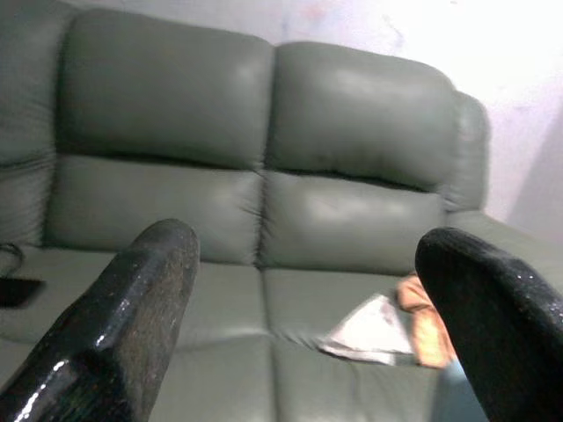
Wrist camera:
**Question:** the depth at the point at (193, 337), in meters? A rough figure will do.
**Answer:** 0.65 meters.

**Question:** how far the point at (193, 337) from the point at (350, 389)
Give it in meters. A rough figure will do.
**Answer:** 0.29 meters.

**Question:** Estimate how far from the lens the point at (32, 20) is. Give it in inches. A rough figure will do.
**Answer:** 33 inches.

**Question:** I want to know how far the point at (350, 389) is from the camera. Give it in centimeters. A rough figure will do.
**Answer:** 58 centimeters.

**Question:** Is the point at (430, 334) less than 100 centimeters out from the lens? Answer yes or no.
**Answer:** Yes.

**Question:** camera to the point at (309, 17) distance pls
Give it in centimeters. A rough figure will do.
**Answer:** 105 centimeters.

